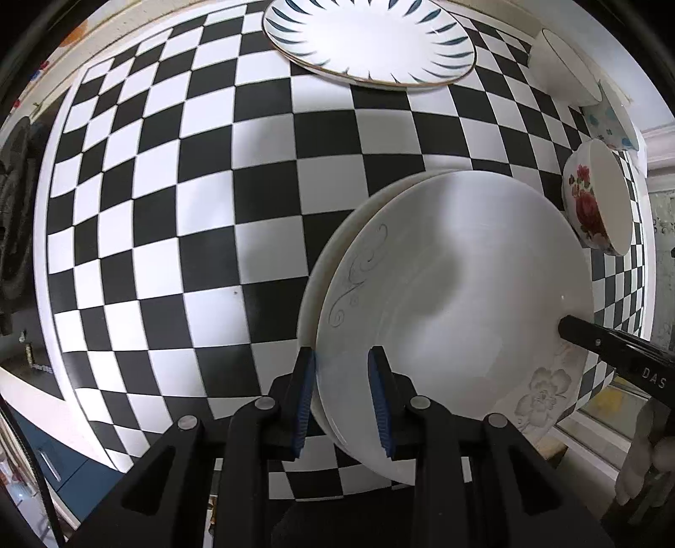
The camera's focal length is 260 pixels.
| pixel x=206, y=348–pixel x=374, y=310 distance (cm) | 11.1 |
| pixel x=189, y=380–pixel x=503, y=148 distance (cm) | 29.9 |
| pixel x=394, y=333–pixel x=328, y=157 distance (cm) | 11.2 |
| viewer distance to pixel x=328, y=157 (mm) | 144 |
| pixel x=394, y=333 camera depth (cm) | 13.2 |
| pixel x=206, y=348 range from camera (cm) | 14.6 |
